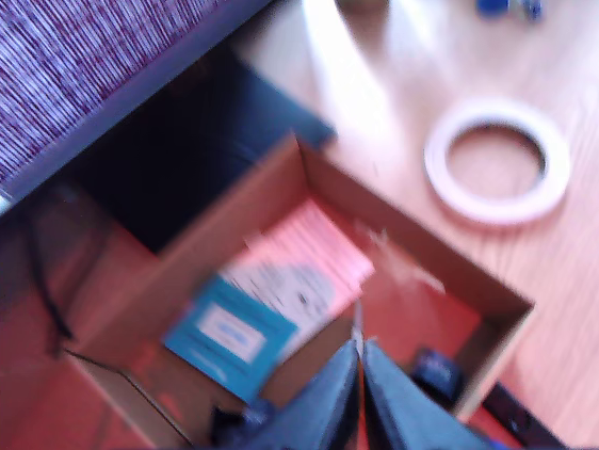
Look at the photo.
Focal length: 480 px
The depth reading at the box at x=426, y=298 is 35.9 centimetres.
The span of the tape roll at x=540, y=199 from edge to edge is 11.6 centimetres.
